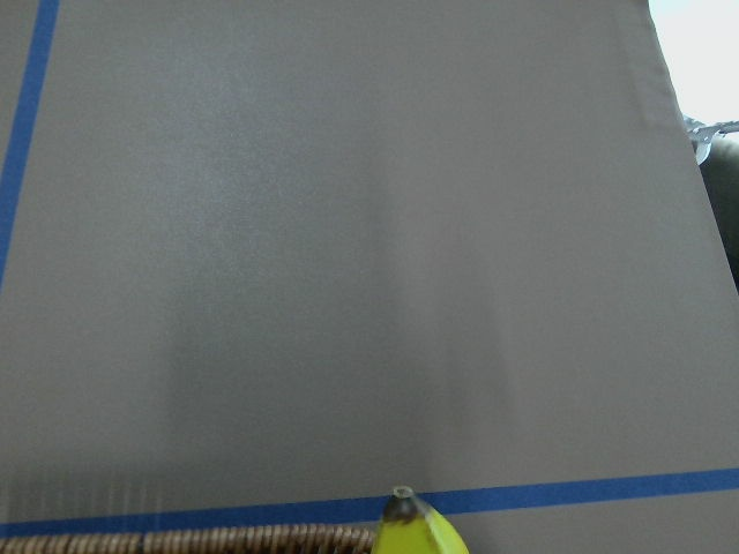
Seen from the camera, pixel 183,271 lies at a depth of 261 millimetres.
In this image, the depth of pixel 402,54 is roughly 334 millimetres.
The 3D distance between pixel 565,176 and pixel 501,489 comes to 187 millimetres.
From the look of it, pixel 300,469 is 240 millimetres from the camera.
The camera is separated from pixel 254,532 by 196 millimetres.
